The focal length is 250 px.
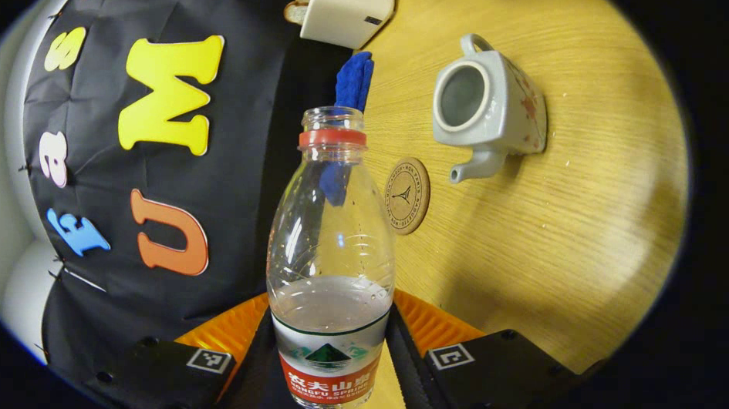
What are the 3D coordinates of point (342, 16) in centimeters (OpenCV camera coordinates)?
(-2.5, -39.1, 32.7)

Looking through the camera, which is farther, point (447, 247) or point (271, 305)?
point (447, 247)

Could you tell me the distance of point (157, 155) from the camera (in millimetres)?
469

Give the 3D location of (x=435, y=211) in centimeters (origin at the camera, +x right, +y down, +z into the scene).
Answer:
(7.4, 0.9, 24.9)

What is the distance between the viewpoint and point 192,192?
1.757 ft

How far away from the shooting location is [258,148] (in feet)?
1.771

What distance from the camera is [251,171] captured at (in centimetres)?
55.8

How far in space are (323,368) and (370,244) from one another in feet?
0.232

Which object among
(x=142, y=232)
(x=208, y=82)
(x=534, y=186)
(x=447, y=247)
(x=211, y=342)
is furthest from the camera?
(x=142, y=232)

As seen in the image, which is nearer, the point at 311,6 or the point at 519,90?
the point at 519,90

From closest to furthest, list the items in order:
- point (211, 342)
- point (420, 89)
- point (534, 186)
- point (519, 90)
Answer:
point (211, 342), point (519, 90), point (534, 186), point (420, 89)

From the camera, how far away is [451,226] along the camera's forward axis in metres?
0.223

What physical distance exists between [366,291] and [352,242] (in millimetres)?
24

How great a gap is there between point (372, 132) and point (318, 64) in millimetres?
291

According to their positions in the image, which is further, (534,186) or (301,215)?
(534,186)

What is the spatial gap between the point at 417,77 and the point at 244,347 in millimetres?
357

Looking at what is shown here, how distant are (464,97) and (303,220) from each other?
0.388 ft

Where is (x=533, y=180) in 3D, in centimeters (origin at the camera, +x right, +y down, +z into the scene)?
(12.0, -1.7, 14.3)

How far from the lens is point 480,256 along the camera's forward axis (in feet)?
0.605

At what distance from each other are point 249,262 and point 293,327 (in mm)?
655

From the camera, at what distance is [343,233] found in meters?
0.092

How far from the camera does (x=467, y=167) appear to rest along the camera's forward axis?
12.2 centimetres

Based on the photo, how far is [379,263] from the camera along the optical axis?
0.323 ft
